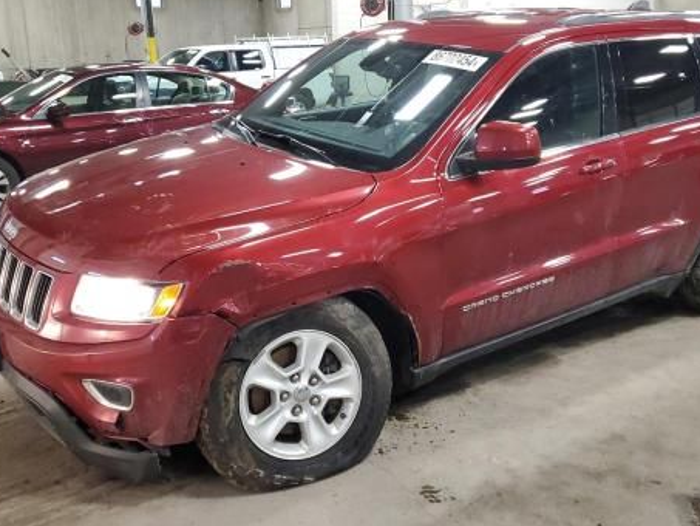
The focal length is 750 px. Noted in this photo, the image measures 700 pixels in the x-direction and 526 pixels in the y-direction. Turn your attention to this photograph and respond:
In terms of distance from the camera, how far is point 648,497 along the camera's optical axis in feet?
8.82

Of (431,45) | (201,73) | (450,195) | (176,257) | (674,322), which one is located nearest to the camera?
(176,257)

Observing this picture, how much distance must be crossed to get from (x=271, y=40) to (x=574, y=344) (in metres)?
11.8

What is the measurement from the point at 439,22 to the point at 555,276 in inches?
54.1

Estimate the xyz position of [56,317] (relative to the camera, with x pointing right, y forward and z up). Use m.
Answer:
(-0.94, 2.48, -0.18)

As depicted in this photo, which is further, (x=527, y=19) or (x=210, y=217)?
(x=527, y=19)

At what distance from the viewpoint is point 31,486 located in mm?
2909

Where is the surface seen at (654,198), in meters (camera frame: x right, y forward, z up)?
(1.50, 3.64, 0.32)

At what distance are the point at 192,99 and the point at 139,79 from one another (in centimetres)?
58

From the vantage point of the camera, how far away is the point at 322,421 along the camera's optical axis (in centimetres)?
279

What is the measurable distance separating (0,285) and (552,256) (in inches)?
87.6

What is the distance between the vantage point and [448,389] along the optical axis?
356 cm

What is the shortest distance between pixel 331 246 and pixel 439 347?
73 cm

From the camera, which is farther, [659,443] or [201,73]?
[201,73]

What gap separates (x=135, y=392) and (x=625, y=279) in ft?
8.06

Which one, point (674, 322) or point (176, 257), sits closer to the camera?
point (176, 257)

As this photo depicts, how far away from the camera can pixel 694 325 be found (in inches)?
168

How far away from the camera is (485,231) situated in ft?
9.91

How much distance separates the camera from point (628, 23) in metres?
3.58

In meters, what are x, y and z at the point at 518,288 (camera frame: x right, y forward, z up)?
(0.73, 3.21, -0.11)

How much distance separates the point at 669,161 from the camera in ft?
11.9

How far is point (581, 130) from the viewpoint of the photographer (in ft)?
11.0

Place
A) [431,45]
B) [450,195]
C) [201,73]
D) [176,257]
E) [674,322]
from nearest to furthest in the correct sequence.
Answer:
[176,257] → [450,195] → [431,45] → [674,322] → [201,73]
